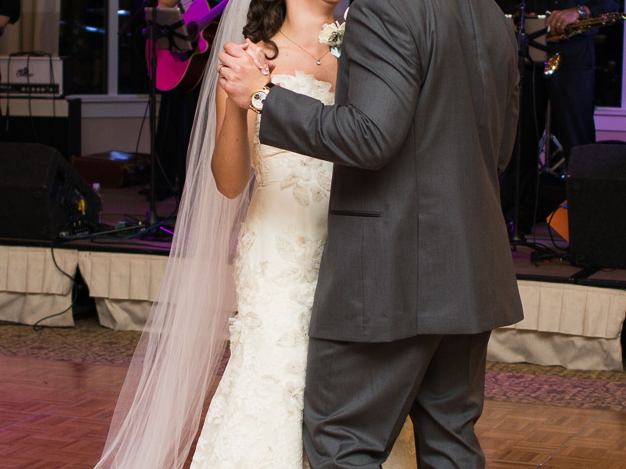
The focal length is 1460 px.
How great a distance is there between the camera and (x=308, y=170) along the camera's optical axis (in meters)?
2.99

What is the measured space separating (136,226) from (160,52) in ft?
2.88

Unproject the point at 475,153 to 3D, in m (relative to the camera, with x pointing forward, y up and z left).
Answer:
(2.79, 0.15, -0.31)

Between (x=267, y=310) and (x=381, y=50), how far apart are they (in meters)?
0.62

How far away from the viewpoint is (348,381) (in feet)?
9.27

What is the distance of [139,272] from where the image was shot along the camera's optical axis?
20.1 ft

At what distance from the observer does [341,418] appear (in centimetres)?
284

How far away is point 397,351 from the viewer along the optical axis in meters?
2.80

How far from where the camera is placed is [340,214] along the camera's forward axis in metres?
2.78

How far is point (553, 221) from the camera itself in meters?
6.71

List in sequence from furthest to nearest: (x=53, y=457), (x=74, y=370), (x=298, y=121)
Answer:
(x=74, y=370) → (x=53, y=457) → (x=298, y=121)

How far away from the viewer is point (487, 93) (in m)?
2.82

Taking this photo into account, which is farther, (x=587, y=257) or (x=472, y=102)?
(x=587, y=257)

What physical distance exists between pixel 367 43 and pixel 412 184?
0.91 ft

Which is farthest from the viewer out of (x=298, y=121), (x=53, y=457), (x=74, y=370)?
(x=74, y=370)

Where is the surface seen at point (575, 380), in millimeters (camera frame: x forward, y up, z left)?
(5647, -552, -989)

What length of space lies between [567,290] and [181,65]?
6.95 ft

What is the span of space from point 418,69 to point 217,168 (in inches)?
19.6

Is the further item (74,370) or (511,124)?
(74,370)

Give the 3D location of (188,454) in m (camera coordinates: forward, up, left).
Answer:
(3.92, -0.59, 0.33)

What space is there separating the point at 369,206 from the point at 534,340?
3.21m

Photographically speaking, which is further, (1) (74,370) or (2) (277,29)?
(1) (74,370)

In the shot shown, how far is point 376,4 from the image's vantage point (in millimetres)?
2672
